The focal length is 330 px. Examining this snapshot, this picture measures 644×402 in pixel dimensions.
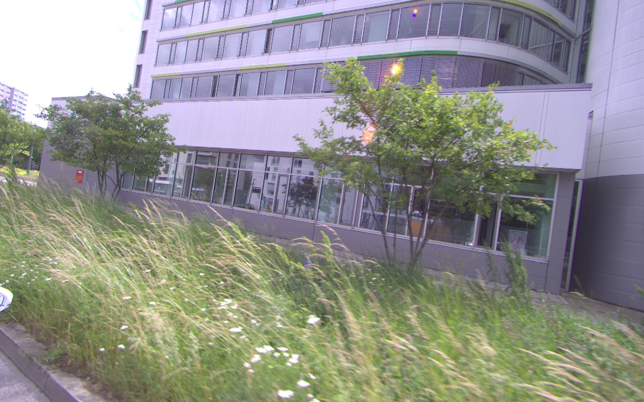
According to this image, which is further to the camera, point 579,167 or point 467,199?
point 579,167

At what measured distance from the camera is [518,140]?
4.50 metres

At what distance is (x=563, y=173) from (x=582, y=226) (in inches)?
92.5

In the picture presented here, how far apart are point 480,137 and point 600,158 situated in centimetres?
954

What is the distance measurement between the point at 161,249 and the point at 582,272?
12.4 m

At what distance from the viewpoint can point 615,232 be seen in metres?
9.91

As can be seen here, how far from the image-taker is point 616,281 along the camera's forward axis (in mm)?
9712

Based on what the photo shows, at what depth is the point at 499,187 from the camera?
5819mm

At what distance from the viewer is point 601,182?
10551 millimetres

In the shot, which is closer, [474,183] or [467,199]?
[474,183]

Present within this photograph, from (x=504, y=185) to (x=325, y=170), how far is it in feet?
9.32

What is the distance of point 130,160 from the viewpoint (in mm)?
9592

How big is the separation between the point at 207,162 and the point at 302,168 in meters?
6.10

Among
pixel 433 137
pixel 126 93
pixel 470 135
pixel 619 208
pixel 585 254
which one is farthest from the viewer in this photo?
pixel 585 254

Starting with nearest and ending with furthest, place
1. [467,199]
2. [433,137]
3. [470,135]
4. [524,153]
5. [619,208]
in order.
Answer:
[470,135] → [524,153] → [433,137] → [467,199] → [619,208]

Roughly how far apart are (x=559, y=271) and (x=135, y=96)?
13.2 metres

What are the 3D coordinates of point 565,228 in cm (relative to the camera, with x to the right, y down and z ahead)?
(720, 54, 984)

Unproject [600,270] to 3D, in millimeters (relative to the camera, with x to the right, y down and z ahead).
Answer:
(8522, 1786, 10189)

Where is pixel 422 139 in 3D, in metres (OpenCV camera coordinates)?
(1.50, -1.03, 5.02)

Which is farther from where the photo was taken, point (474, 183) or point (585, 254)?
point (585, 254)

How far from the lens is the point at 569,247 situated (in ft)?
37.3

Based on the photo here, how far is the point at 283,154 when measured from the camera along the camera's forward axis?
48.2ft

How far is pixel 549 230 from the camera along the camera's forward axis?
9.89 meters
